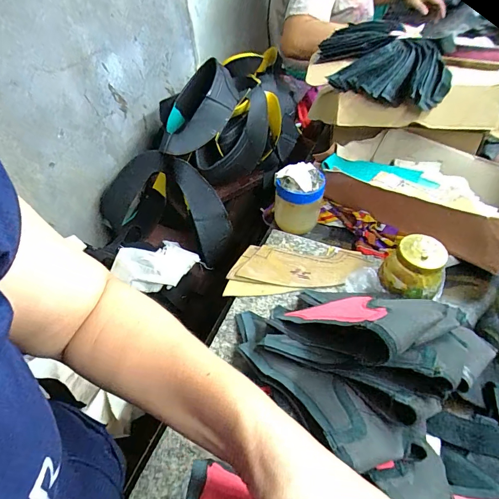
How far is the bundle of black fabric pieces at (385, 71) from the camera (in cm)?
62.8
